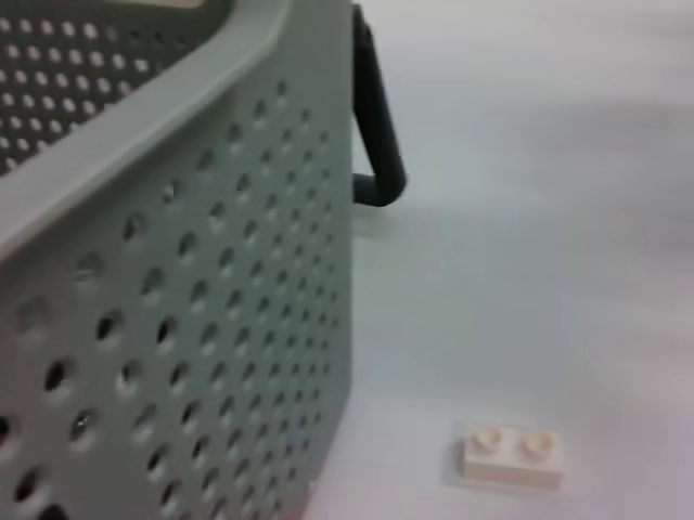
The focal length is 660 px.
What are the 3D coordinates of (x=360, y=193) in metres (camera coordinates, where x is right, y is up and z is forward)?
(0.010, 0.035, 0.319)

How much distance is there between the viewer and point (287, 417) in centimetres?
16.9

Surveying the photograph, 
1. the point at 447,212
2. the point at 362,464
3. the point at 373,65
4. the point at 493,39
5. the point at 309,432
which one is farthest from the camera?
the point at 493,39

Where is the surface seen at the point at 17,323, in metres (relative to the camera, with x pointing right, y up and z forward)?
(-0.038, -0.007, 0.079)

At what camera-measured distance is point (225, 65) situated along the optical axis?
9.7 cm

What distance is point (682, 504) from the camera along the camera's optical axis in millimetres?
209

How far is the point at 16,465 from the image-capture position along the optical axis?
83mm

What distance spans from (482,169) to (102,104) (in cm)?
21.1

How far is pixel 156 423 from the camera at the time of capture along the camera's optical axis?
4.35 inches

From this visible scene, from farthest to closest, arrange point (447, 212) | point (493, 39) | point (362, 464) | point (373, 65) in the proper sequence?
1. point (493, 39)
2. point (447, 212)
3. point (373, 65)
4. point (362, 464)

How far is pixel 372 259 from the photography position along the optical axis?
0.32 meters

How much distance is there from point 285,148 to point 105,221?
2.26 inches

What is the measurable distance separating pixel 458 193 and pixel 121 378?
11.08 inches

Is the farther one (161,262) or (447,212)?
(447,212)

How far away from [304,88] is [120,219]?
0.211ft

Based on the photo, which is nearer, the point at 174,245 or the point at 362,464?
the point at 174,245

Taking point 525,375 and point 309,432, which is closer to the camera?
point 309,432

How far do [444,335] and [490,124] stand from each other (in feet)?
0.64

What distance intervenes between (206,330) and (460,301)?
186 millimetres

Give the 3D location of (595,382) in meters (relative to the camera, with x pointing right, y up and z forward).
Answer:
(0.096, -0.044, 0.249)

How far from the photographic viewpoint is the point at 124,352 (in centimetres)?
9.9

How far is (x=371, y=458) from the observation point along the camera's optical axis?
229 millimetres

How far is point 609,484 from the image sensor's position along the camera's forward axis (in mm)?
216
